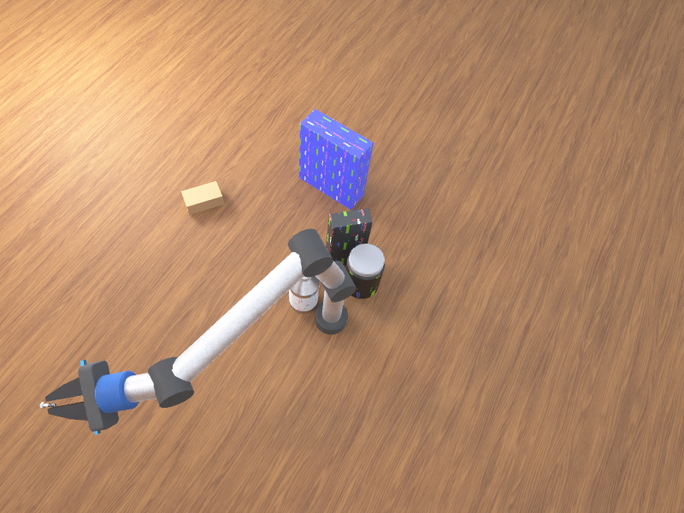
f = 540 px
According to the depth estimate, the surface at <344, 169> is 127 cm from the camera.
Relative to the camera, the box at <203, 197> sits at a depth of 133 cm.
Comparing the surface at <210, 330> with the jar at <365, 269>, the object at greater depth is the jar at <365, 269>.
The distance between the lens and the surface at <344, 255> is 126 cm.
